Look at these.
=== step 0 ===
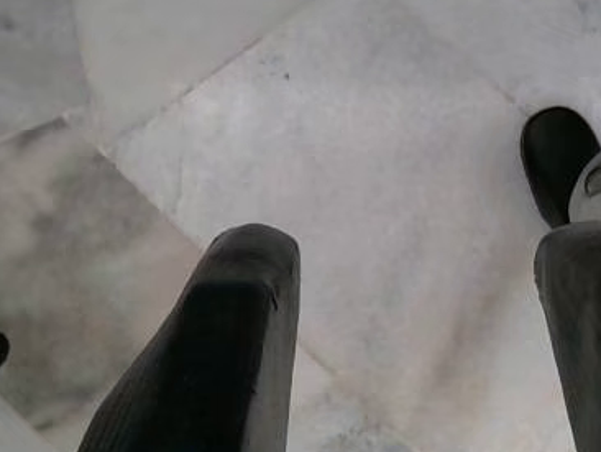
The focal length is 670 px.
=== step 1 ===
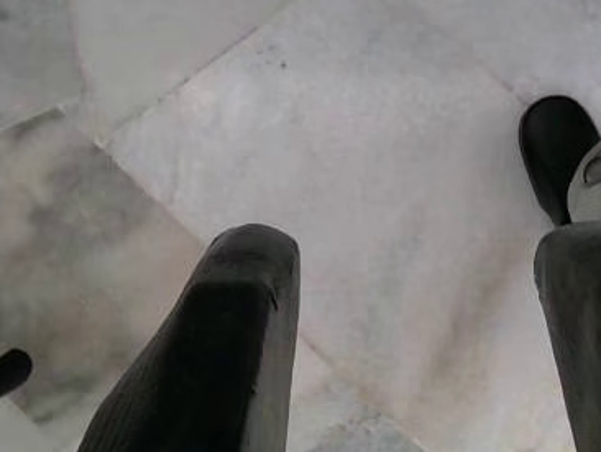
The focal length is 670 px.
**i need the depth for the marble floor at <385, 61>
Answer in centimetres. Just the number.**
60.8

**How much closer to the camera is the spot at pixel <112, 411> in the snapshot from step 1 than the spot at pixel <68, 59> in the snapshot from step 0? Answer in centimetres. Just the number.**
63.0

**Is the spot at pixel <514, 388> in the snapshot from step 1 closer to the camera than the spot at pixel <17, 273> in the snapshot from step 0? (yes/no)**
yes

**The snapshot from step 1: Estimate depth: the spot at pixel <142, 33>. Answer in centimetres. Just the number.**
66.3

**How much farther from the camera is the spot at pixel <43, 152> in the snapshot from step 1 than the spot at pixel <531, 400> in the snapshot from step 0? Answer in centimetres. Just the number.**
9.9

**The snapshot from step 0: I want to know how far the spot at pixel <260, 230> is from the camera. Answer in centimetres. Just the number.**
11.2

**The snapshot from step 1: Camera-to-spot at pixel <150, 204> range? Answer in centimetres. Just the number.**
68.9

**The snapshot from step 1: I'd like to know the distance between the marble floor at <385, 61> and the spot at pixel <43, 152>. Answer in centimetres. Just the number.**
36.4

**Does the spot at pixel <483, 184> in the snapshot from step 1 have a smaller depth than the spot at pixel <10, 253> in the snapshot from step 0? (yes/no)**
yes

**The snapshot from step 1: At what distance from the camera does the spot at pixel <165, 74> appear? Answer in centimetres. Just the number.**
66.3

